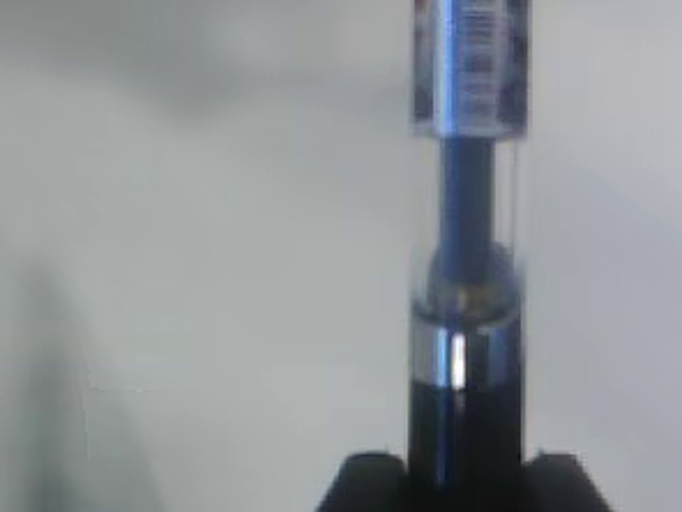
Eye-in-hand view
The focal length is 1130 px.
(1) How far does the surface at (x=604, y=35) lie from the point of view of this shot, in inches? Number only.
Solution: 13.3
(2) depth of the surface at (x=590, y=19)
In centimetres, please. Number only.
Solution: 34.0
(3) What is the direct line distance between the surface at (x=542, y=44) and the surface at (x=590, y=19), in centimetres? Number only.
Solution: 1.7
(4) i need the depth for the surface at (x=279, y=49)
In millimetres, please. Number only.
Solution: 354
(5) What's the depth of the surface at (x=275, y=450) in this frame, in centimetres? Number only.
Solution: 33.1
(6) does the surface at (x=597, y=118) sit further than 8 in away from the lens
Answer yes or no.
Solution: Yes.
